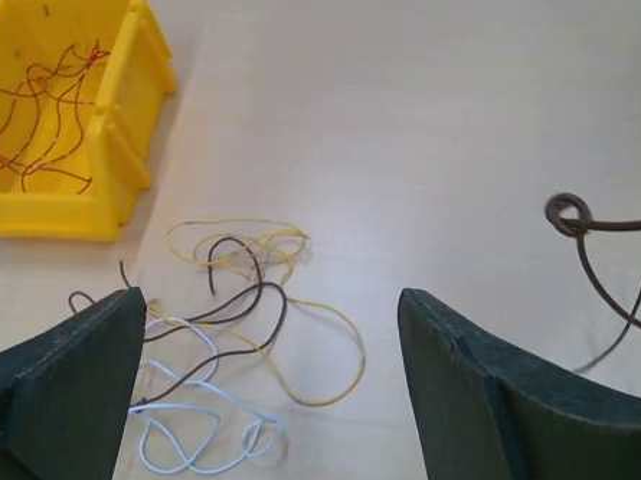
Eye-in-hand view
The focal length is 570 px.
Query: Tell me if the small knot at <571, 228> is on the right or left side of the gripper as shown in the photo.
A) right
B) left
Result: A
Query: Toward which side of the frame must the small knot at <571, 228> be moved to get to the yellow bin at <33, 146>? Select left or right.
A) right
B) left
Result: B
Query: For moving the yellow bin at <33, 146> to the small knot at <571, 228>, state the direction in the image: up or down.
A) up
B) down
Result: B
